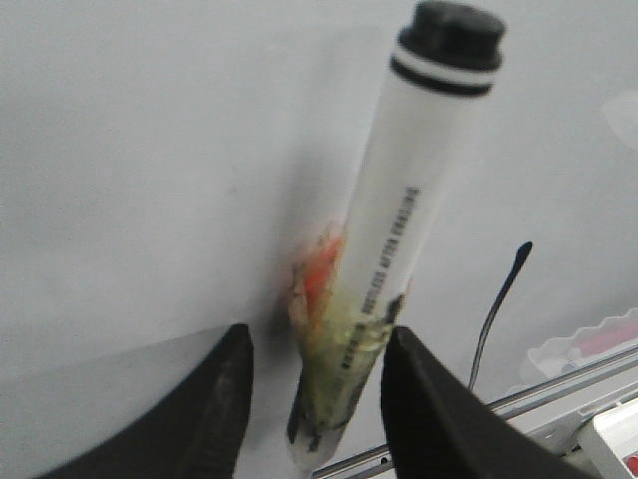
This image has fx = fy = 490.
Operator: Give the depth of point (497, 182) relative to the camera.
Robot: 13.2 centimeters
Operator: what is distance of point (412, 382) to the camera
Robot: 8.9 centimeters
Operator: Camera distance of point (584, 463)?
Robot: 45.1 centimeters
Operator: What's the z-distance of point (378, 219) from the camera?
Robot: 8.2 centimeters
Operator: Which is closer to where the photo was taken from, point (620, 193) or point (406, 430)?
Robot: point (406, 430)
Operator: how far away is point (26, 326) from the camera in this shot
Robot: 9.5 centimeters
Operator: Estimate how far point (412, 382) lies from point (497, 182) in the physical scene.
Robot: 6.6 centimeters
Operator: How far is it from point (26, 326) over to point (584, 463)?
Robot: 50.6 centimeters
